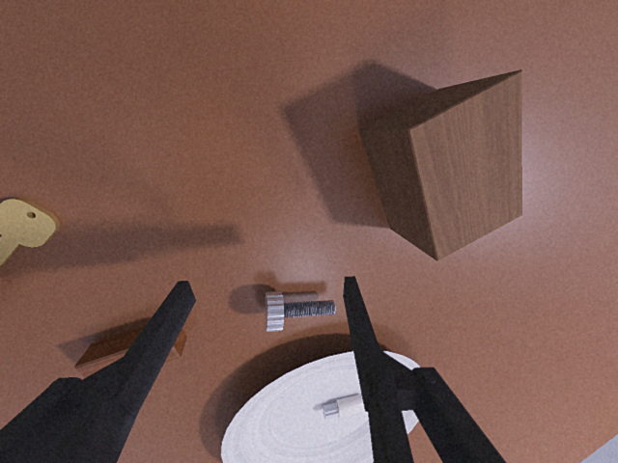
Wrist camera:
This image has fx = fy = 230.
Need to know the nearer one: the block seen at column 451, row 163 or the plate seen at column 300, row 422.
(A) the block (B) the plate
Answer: A
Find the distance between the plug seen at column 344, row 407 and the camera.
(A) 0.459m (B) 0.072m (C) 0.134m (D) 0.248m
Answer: D
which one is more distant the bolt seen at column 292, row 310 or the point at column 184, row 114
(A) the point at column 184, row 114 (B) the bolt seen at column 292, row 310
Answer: B
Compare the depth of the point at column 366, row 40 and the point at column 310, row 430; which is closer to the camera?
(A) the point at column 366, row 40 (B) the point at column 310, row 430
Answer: A
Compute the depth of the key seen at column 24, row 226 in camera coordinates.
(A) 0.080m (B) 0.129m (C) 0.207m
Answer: B
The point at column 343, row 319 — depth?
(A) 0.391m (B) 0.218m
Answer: B
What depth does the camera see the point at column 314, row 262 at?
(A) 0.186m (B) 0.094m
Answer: A
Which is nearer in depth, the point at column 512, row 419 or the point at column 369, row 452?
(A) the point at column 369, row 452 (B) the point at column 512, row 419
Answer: A
